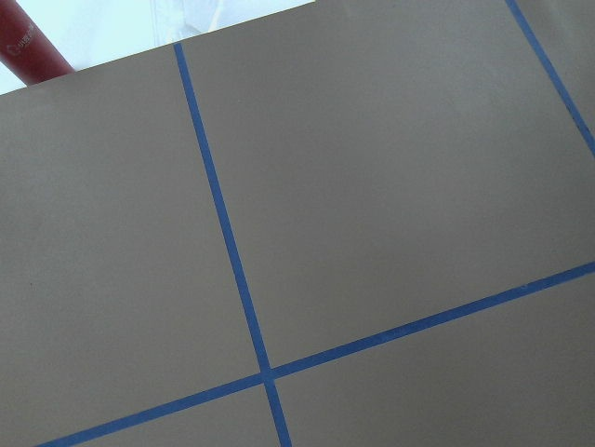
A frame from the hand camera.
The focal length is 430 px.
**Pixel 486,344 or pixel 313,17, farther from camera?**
pixel 313,17

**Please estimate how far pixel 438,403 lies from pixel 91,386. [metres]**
0.329

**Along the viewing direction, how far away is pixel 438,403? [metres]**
0.398

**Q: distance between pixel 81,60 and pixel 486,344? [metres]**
0.627

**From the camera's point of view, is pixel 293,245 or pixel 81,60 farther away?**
pixel 81,60

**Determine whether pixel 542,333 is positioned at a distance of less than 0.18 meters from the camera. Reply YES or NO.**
NO

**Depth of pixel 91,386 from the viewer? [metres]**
0.417

